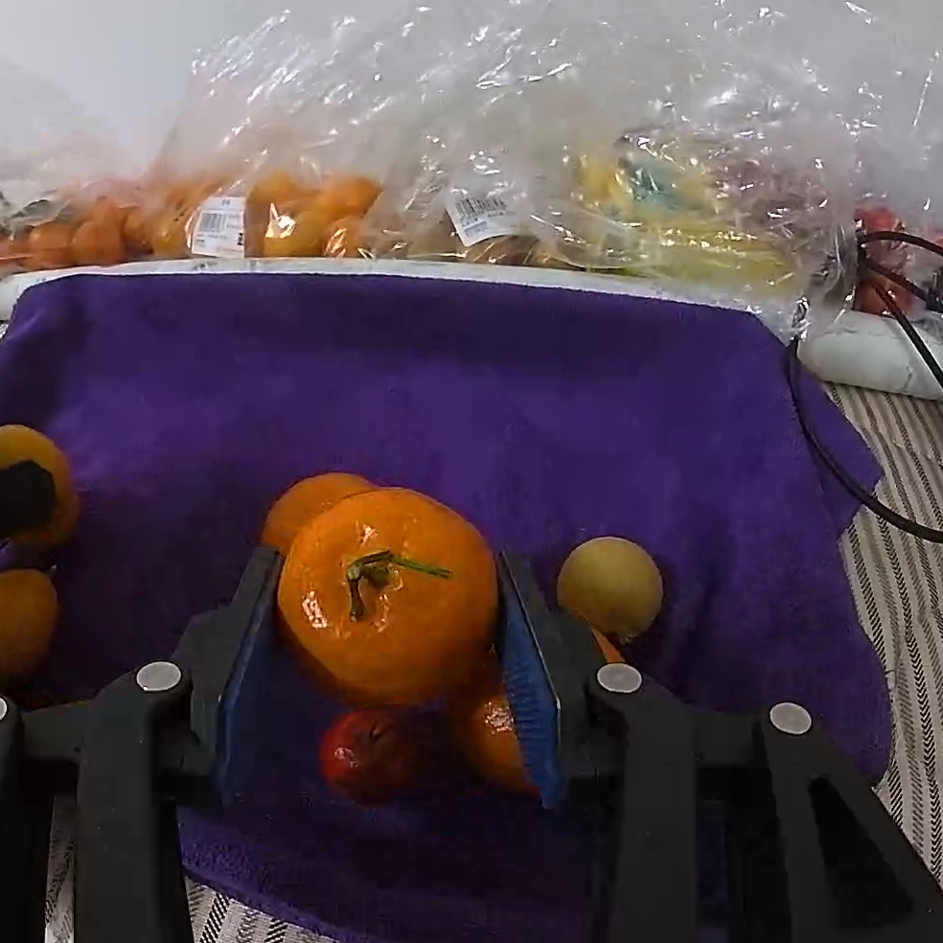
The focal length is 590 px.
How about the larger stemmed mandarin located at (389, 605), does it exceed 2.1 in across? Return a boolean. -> false
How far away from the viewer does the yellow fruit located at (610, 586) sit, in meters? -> 0.131 m
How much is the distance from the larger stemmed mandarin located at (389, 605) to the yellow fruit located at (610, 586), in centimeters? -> 6.3 cm
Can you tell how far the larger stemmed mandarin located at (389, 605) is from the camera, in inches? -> 3.8 in
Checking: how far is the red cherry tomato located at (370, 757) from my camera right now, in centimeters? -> 11.3 cm
